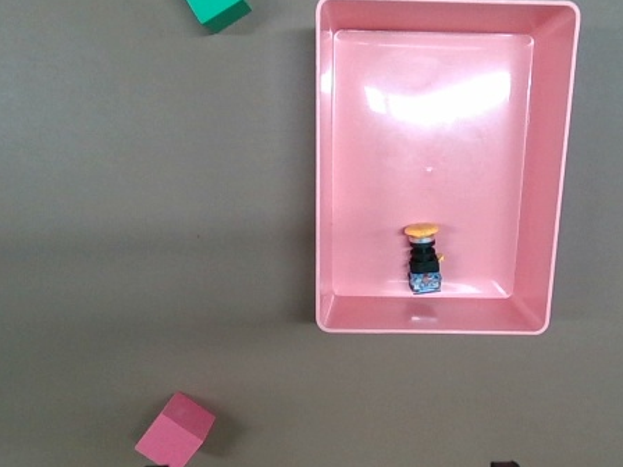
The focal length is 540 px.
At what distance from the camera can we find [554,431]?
2.140ft

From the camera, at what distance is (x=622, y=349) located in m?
0.626

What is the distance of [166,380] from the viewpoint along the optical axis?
688 millimetres

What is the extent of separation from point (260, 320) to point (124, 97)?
296 mm

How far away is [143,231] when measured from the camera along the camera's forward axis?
0.658 metres

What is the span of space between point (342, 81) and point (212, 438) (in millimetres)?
473

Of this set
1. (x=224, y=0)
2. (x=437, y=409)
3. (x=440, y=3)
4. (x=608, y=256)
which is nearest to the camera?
(x=440, y=3)

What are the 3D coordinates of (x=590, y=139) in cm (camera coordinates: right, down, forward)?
(31.6, -10.7, 58.9)

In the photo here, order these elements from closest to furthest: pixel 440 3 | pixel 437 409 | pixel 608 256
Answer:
1. pixel 440 3
2. pixel 608 256
3. pixel 437 409

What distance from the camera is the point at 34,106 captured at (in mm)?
644

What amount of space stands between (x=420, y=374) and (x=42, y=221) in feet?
1.605

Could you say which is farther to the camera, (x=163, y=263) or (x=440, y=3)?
(x=163, y=263)

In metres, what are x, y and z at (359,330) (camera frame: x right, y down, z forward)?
(0.050, 0.101, 0.552)

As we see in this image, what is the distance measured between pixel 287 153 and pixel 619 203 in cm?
39.0

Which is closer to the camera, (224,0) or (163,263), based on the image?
(224,0)

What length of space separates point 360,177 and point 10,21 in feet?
1.352

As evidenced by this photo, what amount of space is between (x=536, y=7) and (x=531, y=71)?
0.305 ft

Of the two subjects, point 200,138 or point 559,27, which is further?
point 200,138

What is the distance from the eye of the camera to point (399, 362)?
2.153 ft

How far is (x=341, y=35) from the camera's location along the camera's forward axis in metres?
0.599

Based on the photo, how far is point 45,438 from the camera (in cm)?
71.8

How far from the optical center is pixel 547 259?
0.529 meters

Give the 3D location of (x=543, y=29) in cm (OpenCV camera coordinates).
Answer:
(24.0, -21.2, 55.1)
